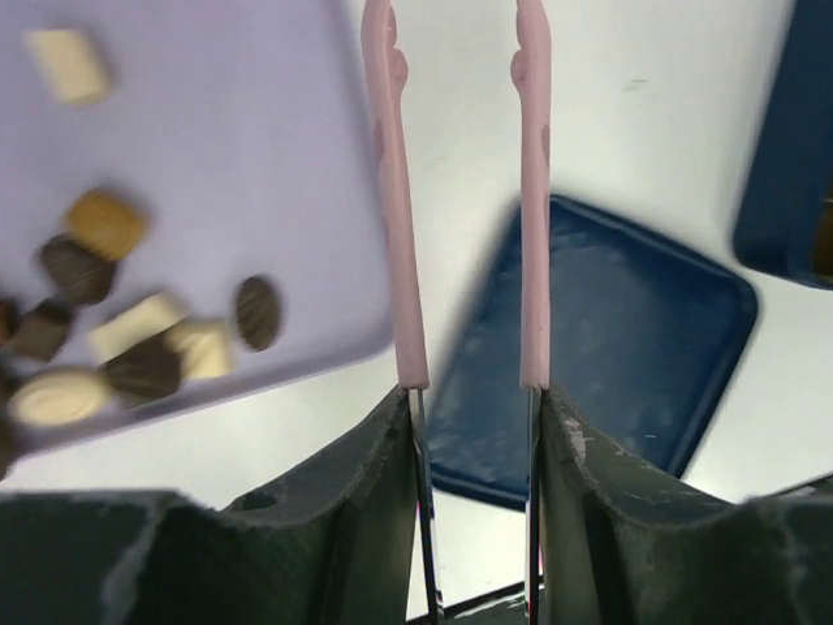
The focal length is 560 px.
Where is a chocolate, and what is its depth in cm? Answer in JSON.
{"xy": [82, 274], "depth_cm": 24.0}
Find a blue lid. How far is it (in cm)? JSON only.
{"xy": [652, 309], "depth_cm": 35.0}
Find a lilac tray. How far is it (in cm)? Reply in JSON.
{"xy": [228, 136], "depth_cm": 25.7}
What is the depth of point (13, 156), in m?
0.235
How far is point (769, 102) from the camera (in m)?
0.330
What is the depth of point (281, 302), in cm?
28.1
